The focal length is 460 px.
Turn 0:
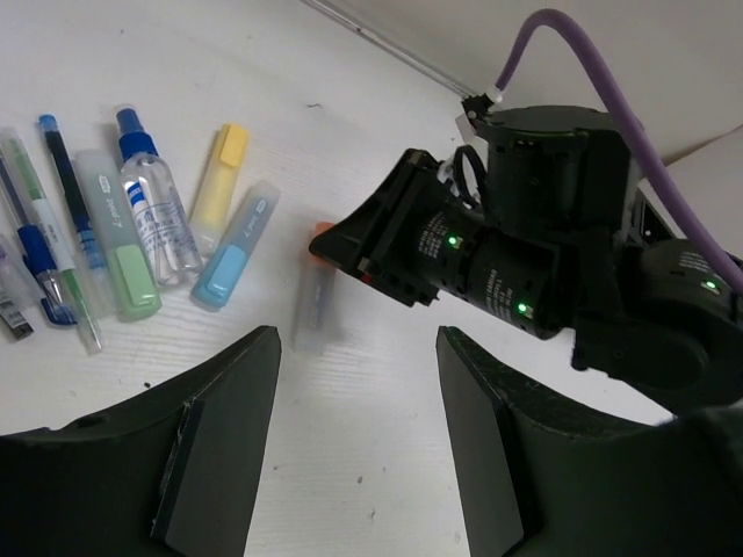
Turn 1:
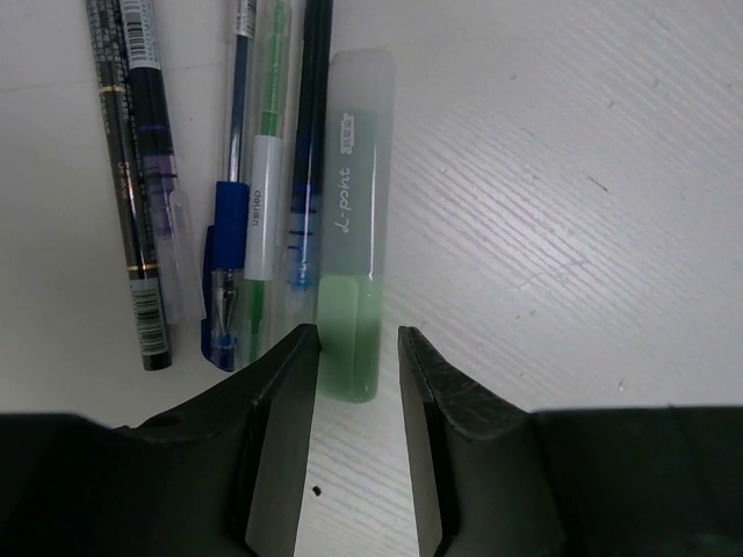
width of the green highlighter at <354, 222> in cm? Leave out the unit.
2.4

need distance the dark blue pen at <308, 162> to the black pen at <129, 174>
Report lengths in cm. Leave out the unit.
5.9

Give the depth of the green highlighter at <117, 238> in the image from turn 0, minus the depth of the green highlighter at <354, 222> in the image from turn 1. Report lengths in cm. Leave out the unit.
13.7

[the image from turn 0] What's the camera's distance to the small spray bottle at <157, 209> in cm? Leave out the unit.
30.2

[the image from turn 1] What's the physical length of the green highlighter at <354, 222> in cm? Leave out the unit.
12.3

